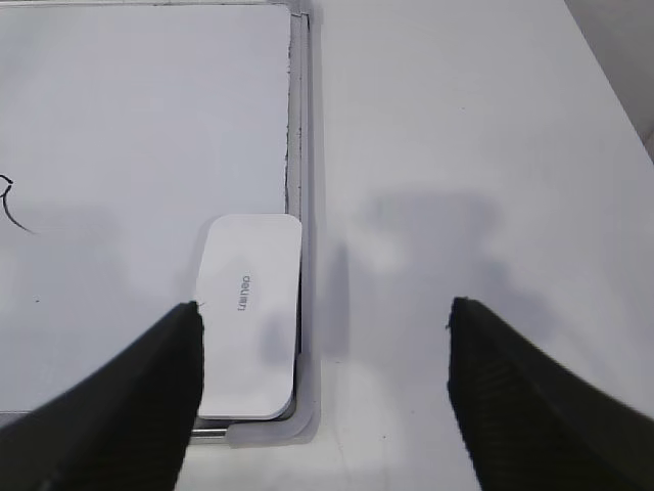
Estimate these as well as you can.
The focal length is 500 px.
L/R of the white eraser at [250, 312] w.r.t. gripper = left
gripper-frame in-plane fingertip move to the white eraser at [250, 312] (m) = left by 0.04; down by 0.09
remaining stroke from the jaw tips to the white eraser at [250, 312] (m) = 0.14
